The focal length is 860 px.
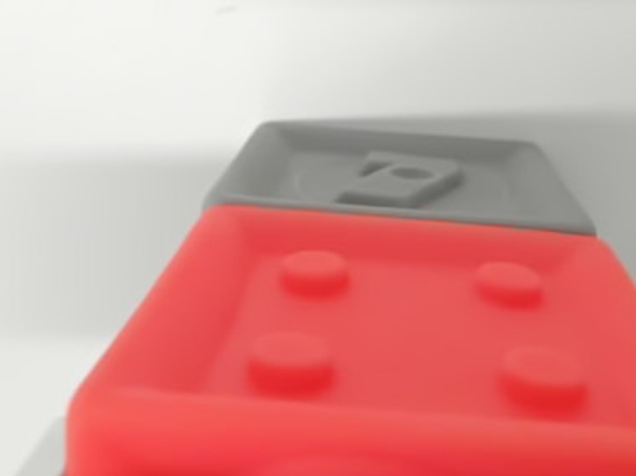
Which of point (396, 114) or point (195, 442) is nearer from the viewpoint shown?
point (195, 442)

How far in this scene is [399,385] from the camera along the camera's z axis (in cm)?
7.8

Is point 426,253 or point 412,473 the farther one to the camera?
point 426,253

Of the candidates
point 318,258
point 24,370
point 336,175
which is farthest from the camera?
point 24,370

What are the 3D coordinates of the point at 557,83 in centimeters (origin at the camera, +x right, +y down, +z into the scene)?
(4.5, -2.9, 15.9)

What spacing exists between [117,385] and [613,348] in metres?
0.049

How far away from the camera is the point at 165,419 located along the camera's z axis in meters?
0.073

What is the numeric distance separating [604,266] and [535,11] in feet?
0.222

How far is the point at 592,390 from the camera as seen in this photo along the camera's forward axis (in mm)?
80

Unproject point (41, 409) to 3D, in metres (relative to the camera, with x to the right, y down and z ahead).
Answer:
(-0.058, 0.036, 0.191)

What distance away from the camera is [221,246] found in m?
0.103

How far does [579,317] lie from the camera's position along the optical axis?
0.094 metres

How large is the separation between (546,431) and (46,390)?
141mm

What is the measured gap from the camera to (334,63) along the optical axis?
0.532ft

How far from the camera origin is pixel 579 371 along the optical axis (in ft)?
0.258

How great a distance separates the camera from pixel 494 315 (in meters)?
0.093

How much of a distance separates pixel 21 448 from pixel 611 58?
148mm

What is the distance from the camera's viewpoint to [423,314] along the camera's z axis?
0.301 ft

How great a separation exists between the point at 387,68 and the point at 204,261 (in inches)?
3.00

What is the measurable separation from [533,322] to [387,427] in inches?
1.07

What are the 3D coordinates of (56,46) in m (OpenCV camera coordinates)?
(-0.049, -0.036, 0.167)

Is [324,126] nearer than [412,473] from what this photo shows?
No

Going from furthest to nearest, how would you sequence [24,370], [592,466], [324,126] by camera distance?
[24,370] → [324,126] → [592,466]
